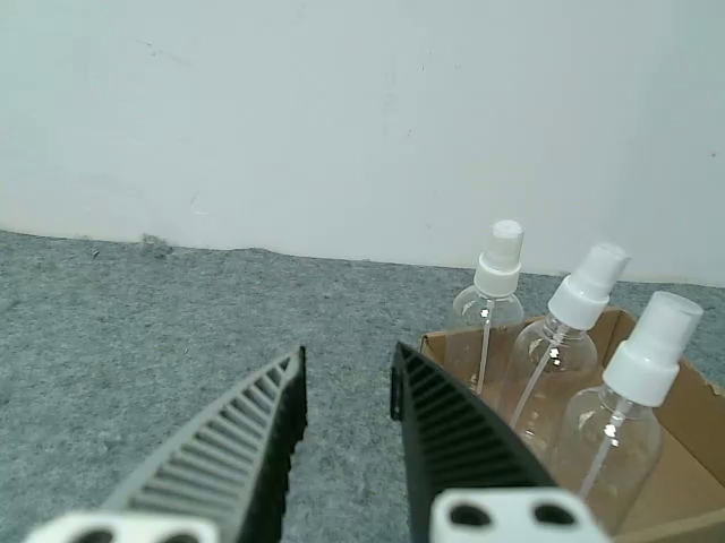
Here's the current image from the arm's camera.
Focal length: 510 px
- farther from viewpoint the spot at (75, 444) vs the white wall @ (340, 112): The white wall @ (340, 112).
- camera-to-cardboard box @ (691, 390) distance: 400 mm.
- range delta the spot at (316, 93) minus the spot at (196, 516): 463 mm.
- camera-to-spot at (505, 217) distance: 607 mm.
- camera depth of the spot at (48, 154): 598 mm.
- Euclidean the white wall @ (340, 112)–the cardboard box @ (691, 390): 414 mm.
- camera range to the spot at (381, 277): 586 mm.
